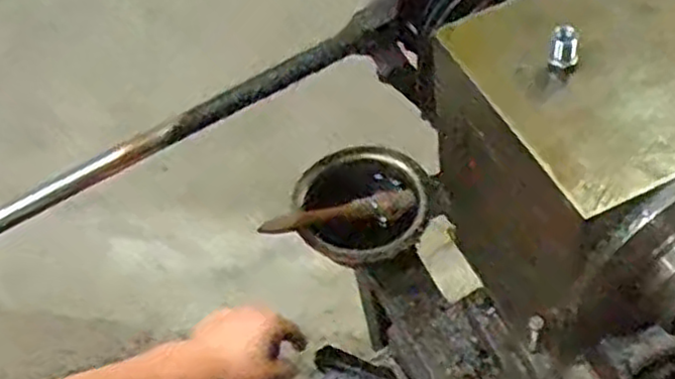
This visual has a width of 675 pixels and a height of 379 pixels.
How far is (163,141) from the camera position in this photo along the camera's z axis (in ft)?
1.95

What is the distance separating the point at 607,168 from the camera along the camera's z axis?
0.39 meters

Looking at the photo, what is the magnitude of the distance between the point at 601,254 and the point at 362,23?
0.957ft

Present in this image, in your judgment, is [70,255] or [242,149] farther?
[242,149]

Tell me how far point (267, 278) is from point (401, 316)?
36.03 inches

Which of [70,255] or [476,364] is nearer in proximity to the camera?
[476,364]

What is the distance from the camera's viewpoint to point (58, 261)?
4.874ft

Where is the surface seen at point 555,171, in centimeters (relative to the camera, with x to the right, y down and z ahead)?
(11.6, -0.9, 39.3)

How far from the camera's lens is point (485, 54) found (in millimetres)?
441

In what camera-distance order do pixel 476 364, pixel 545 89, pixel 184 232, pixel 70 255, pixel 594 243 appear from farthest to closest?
pixel 184 232, pixel 70 255, pixel 476 364, pixel 545 89, pixel 594 243

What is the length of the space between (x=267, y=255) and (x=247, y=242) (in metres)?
0.07

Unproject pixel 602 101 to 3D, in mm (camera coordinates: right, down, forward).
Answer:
(149, -49, 416)

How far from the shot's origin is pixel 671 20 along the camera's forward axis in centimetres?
45.0

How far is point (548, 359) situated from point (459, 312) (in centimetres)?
18.7

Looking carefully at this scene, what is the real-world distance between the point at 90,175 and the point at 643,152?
1.333 ft

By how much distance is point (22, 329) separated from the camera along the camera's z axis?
1.52 m

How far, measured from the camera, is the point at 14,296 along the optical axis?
1.48m

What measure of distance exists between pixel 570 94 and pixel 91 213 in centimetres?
127.1

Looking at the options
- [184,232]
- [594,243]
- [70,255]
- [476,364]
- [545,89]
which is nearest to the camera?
[594,243]

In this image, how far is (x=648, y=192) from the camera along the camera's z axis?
38.3 cm

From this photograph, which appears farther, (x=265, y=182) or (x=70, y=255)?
(x=265, y=182)

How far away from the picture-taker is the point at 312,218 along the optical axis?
0.70 m

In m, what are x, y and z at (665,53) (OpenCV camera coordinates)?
(0.191, -0.079, 0.431)
